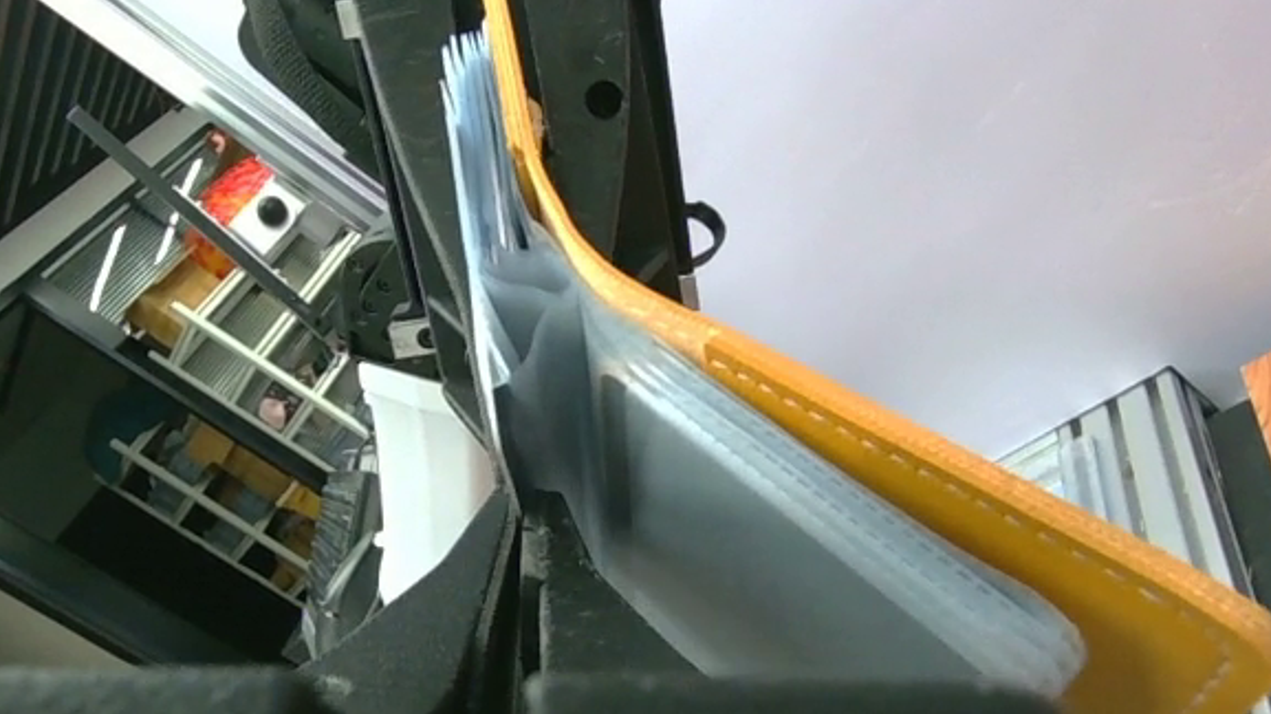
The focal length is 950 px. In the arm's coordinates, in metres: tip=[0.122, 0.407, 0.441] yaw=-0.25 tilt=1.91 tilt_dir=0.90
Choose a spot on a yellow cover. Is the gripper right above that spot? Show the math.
Yellow cover: at (1190, 651)
Where the gripper would land: below the image
Gap right in the image ≈ 0.054 m
Gap up in the image ≈ -0.070 m (measured in the arm's xy plane; from this camera angle, the point appears above the landing spot)
Image right, in the arm's axes = (cos(yaw), sin(yaw)) = (cos(-0.25), sin(-0.25)) = (0.969, -0.247)
Image up, in the arm's axes = (-sin(yaw), cos(yaw)) = (0.247, 0.969)
Move = gap right * image right + gap up * image up = 0.054 * (0.969, -0.247) + (-0.070) * (0.247, 0.969) = (0.035, -0.081) m
Goal = tip + move = (0.122, 0.407) + (0.035, -0.081) = (0.157, 0.326) m
Length of the move = sqrt(0.035^2 + (-0.081)^2) = 0.088 m
Lined up (within 0.02 m)? 0.088 >= 0.02, so no
